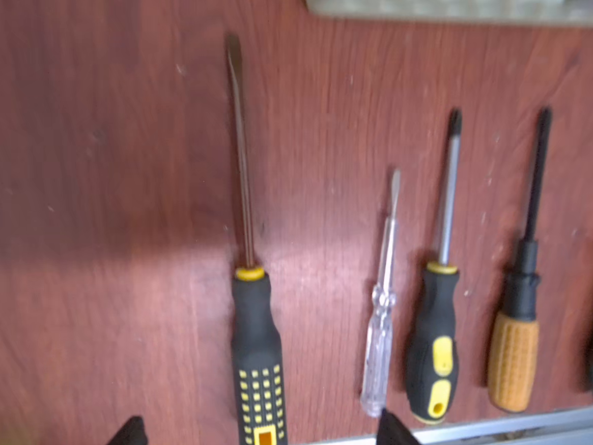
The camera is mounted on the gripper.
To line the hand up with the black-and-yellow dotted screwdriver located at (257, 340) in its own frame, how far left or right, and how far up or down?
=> Move 5 mm to the left and 33 mm down.
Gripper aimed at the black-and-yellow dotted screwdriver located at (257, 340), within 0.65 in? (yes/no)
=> No
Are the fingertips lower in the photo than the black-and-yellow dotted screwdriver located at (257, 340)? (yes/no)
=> Yes.
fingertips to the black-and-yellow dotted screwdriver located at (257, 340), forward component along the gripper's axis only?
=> About 62 mm along the axis.
